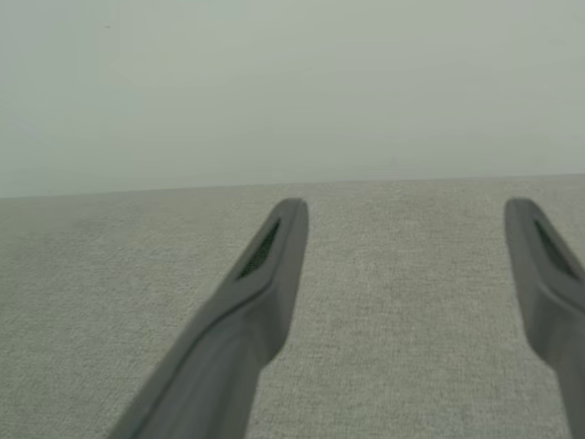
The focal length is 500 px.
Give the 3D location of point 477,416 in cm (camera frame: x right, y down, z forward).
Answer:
(8.9, 9.6, 23.3)

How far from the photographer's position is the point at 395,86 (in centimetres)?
63.0

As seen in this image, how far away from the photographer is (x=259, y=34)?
0.656 m

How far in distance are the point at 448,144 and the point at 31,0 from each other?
0.610m

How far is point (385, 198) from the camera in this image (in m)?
0.453

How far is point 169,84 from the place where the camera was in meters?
0.735

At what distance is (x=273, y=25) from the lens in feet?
2.113

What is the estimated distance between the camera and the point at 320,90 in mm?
667

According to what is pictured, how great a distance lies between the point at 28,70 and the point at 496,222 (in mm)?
728

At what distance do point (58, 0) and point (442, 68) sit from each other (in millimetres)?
533

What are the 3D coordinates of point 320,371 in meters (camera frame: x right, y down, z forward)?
(0.016, 0.083, 0.278)

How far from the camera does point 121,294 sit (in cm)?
38.3

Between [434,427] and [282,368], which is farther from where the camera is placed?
[282,368]

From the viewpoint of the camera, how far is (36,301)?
39.9cm

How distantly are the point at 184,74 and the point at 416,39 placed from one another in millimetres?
329

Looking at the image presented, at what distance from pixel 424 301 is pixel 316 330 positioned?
69 mm

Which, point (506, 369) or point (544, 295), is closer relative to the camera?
point (544, 295)

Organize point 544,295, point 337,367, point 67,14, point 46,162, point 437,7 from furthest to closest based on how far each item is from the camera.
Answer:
point 46,162 > point 67,14 > point 437,7 > point 337,367 > point 544,295

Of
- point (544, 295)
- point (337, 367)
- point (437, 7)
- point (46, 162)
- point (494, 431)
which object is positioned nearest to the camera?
point (544, 295)

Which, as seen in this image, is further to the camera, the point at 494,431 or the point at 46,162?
the point at 46,162

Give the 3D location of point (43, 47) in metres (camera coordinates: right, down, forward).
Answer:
(-0.353, -0.250, 0.769)

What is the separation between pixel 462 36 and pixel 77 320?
50.0cm

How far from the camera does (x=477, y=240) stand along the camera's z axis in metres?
0.354
